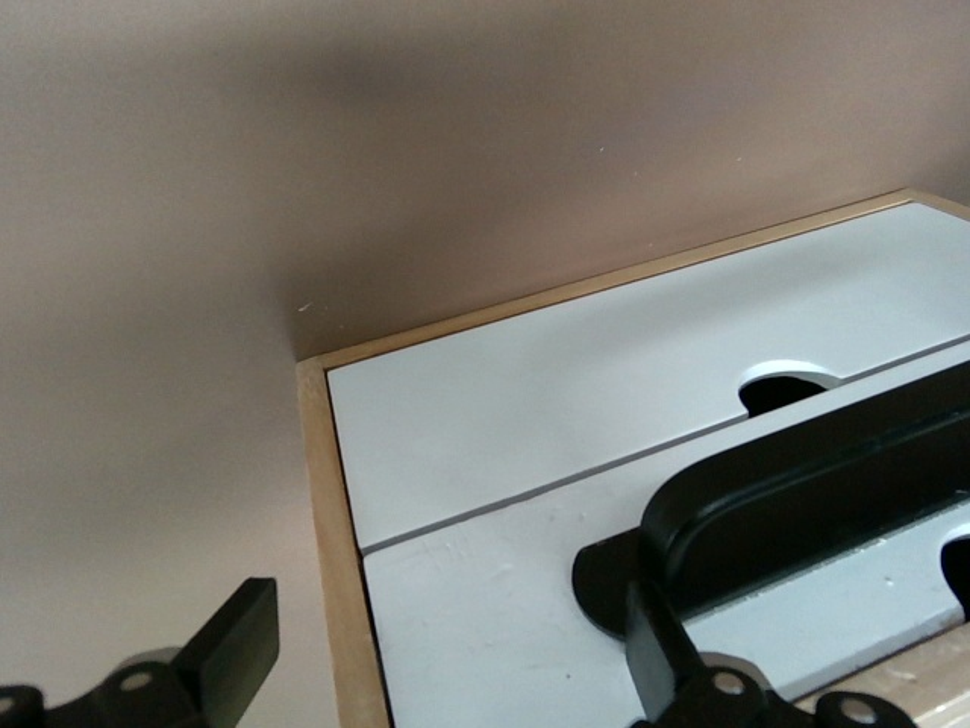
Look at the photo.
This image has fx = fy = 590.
TCP centering move for the half-round notch at 781,395 (cm; count right and up as positive):
[12, 5]
the handle at 819,486 fingertip range (cm):
10
the half-round notch at 781,395 observed depth (cm):
22
